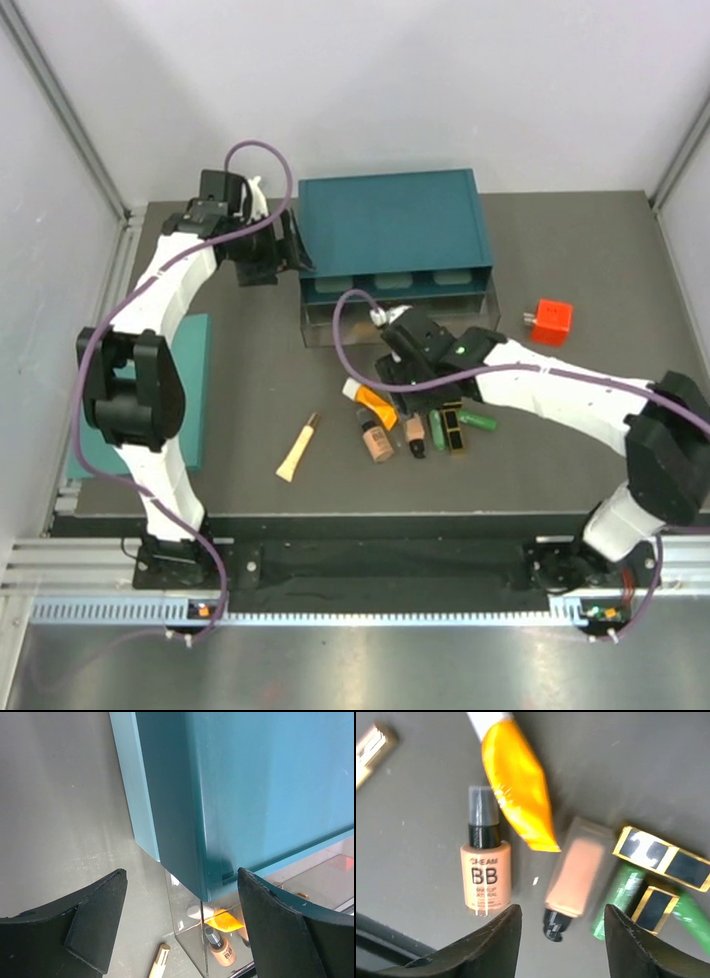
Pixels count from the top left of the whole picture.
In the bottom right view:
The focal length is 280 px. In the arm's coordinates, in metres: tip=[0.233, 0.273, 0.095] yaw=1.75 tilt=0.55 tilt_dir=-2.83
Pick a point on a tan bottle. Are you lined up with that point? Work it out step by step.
Tan bottle: pixel (576, 870)
Where the gripper would land: (569, 876)
Gap right in the image ~ 0.006 m
Gap up in the image ~ 0.004 m
Image right, in the arm's axes = (cos(yaw), sin(yaw)) = (cos(1.75), sin(1.75)) = (-0.178, 0.984)
Image up, in the arm's axes = (-sin(yaw), cos(yaw)) = (-0.984, -0.178)
Move = gap right * image right + gap up * image up = 0.006 * (-0.178, 0.984) + 0.004 * (-0.984, -0.178) = (-0.005, 0.005) m
Target = tip + move = (0.233, 0.273) + (-0.005, 0.005) = (0.228, 0.278) m
Distance to move = sqrt((-0.005)**2 + 0.005**2) = 0.007 m
Lined up (within 0.02 m)? 0.007 < 0.02, so yes
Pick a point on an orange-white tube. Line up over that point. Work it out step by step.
Orange-white tube: pixel (517, 789)
Where the gripper would land: (569, 876)
Gap right in the image ~ -0.035 m
Gap up in the image ~ 0.060 m
Image right, in the arm's axes = (cos(yaw), sin(yaw)) = (cos(1.75), sin(1.75)) = (-0.178, 0.984)
Image up, in the arm's axes = (-sin(yaw), cos(yaw)) = (-0.984, -0.178)
Move = gap right * image right + gap up * image up = -0.035 * (-0.178, 0.984) + 0.060 * (-0.984, -0.178) = (-0.053, -0.045) m
Target = tip + move = (0.233, 0.273) + (-0.053, -0.045) = (0.180, 0.228) m
Distance to move = sqrt((-0.053)**2 + (-0.045)**2) = 0.070 m
Lined up before moving (within 0.02 m)? 0.070 >= 0.02, so no
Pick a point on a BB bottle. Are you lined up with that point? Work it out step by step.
BB bottle: pixel (485, 873)
Where the gripper would land: (569, 876)
Gap right in the image ~ -0.060 m
Gap up in the image ~ 0.002 m
Image right, in the arm's axes = (cos(yaw), sin(yaw)) = (cos(1.75), sin(1.75)) = (-0.178, 0.984)
Image up, in the arm's axes = (-sin(yaw), cos(yaw)) = (-0.984, -0.178)
Move = gap right * image right + gap up * image up = -0.060 * (-0.178, 0.984) + 0.002 * (-0.984, -0.178) = (0.009, -0.059) m
Target = tip + move = (0.233, 0.273) + (0.009, -0.059) = (0.242, 0.214) m
Distance to move = sqrt(0.009**2 + (-0.059)**2) = 0.060 m
Lined up (within 0.02 m)? 0.060 >= 0.02, so no
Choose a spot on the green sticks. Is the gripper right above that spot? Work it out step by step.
Green sticks: pixel (699, 926)
Where the gripper would land: (569, 876)
Gap right in the image ~ 0.107 m
Gap up in the image ~ -0.045 m
Image right, in the arm's axes = (cos(yaw), sin(yaw)) = (cos(1.75), sin(1.75)) = (-0.178, 0.984)
Image up, in the arm's axes = (-sin(yaw), cos(yaw)) = (-0.984, -0.178)
Move = gap right * image right + gap up * image up = 0.107 * (-0.178, 0.984) + (-0.045) * (-0.984, -0.178) = (0.025, 0.113) m
Target = tip + move = (0.233, 0.273) + (0.025, 0.113) = (0.258, 0.386) m
Distance to move = sqrt(0.025**2 + 0.113**2) = 0.116 m
Lined up (within 0.02 m)? 0.116 >= 0.02, so no
